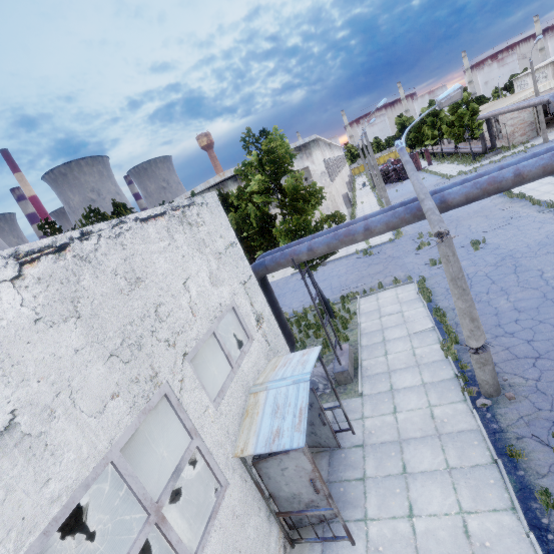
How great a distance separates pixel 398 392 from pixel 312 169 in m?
24.2

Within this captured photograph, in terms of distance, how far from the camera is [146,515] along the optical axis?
4616 millimetres

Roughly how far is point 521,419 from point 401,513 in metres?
3.77

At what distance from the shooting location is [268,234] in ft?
49.6

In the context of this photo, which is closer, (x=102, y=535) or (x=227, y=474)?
(x=227, y=474)

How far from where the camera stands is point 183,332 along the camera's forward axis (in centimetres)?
637

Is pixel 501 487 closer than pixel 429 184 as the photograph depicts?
Yes

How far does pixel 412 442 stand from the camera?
27.7ft

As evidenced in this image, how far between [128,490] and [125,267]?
3302 millimetres

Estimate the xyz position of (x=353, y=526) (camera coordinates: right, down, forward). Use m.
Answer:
(1.72, 5.59, 7.18)

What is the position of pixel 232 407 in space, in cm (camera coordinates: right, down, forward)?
(-95, 284, 706)

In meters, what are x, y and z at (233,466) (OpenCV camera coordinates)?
(-0.85, 3.79, 6.48)

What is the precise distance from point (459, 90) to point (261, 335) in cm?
1004

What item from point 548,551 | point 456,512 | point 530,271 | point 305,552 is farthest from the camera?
point 530,271

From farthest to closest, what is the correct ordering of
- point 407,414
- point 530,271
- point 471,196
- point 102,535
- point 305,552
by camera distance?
point 530,271, point 102,535, point 407,414, point 471,196, point 305,552

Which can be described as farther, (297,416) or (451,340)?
(451,340)

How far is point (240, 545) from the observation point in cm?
596

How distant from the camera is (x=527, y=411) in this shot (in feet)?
25.8

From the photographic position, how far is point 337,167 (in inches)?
1833

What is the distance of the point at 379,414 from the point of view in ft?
32.1

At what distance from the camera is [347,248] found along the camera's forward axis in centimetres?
2850

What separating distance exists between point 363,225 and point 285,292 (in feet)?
50.0

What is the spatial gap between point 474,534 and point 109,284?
319 inches
